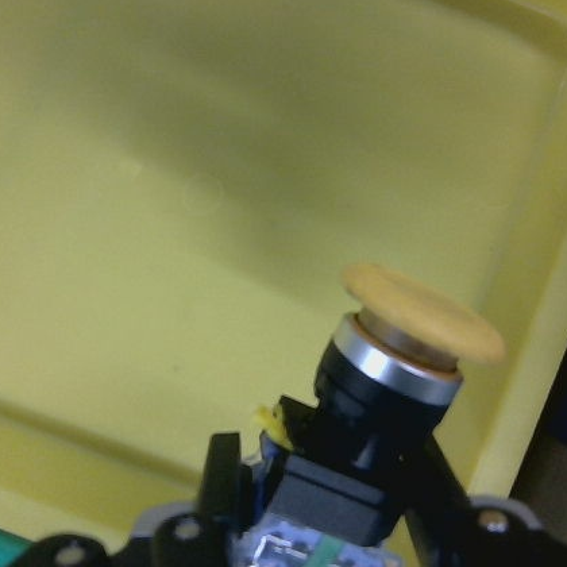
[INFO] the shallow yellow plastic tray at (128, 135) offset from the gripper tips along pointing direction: 8.7 cm
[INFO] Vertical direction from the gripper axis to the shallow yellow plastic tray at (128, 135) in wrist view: up
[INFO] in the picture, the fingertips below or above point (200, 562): above
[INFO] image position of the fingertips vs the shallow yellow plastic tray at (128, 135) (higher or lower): lower
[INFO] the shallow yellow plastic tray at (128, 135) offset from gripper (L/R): left by 6.7 cm
